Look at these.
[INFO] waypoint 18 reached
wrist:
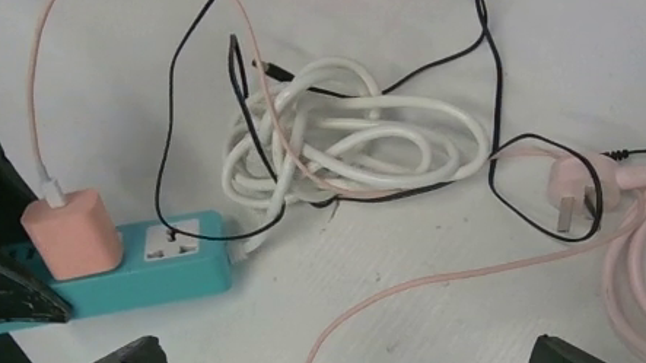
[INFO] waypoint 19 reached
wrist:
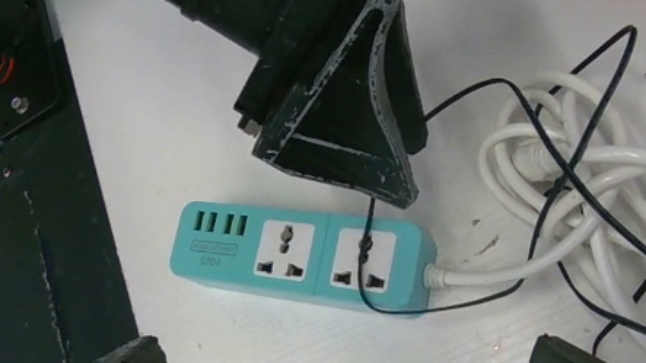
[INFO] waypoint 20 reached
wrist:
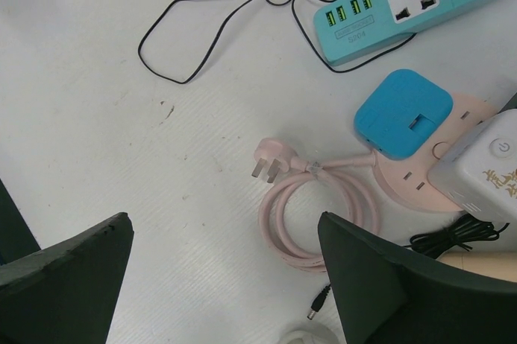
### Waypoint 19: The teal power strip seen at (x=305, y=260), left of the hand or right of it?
left

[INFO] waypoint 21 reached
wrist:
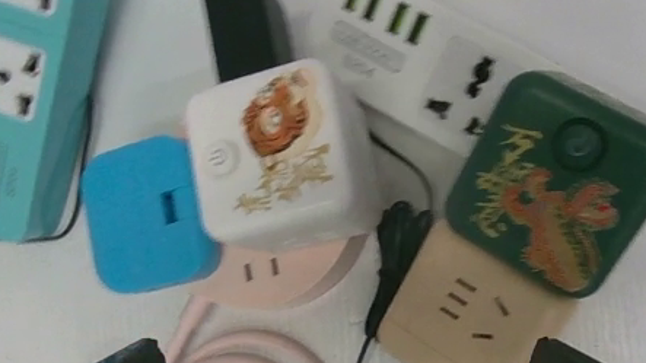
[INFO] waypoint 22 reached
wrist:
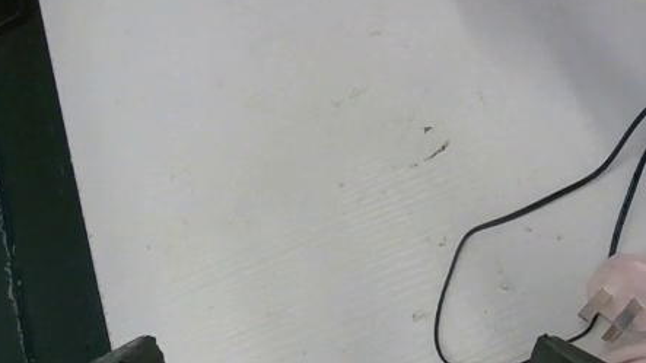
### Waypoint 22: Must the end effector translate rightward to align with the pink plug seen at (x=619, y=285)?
Yes

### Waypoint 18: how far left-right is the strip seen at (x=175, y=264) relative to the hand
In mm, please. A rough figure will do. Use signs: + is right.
-105

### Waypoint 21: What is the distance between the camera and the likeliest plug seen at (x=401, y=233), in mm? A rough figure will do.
277

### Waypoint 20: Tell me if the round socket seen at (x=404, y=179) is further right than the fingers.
Yes

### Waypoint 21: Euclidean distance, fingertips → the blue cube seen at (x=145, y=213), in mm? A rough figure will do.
161

